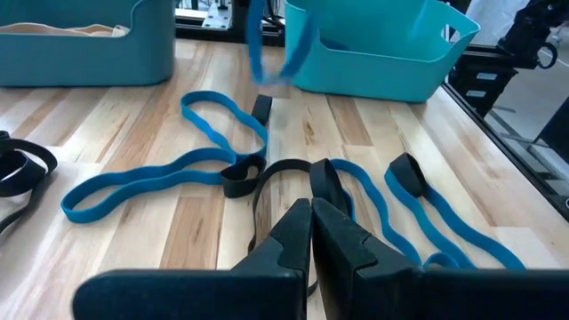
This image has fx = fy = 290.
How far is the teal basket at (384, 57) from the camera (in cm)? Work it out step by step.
True size: about 24.8 cm
Edge pixels: (285, 51), (463, 51)
Apparent size = 463 - 285 = 178 px
Distance = focal length * true size / apparent size = 290 * 24.8 / 178 = 40.4 cm
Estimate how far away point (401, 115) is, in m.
0.431
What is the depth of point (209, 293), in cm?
3.5
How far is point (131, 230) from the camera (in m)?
0.240
